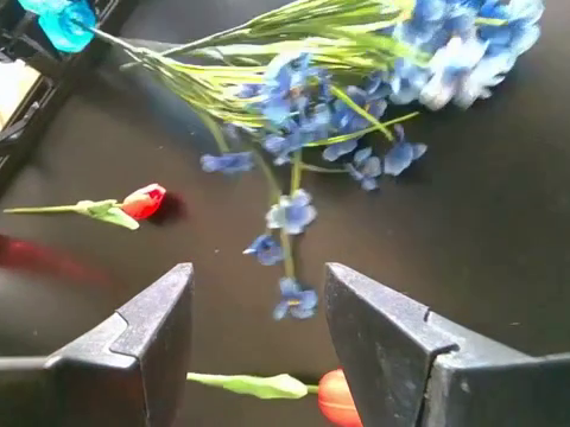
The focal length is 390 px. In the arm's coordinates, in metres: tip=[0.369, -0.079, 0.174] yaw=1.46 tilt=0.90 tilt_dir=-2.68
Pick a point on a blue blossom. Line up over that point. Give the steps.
Blue blossom: at (298, 303)
Where the gripper would land: (404, 324)
Gap right in the picture ~ -0.073 m
Gap up in the picture ~ 0.019 m
Picture right, in the arm's axes = (cos(yaw), sin(yaw)) = (cos(1.46), sin(1.46)) = (0.111, 0.994)
Picture up, in the arm's axes = (-sin(yaw), cos(yaw)) = (-0.994, 0.111)
Move = gap right * picture right + gap up * picture up = -0.073 * (0.111, 0.994) + 0.019 * (-0.994, 0.111) = (-0.027, -0.070) m
New position = tip + move = (0.369, -0.079) + (-0.027, -0.070) = (0.342, -0.149) m
Length of the move = sqrt((-0.027)**2 + (-0.070)**2) = 0.075 m
Lined up to begin with (within 0.02 m)? 0.075 >= 0.02, so no
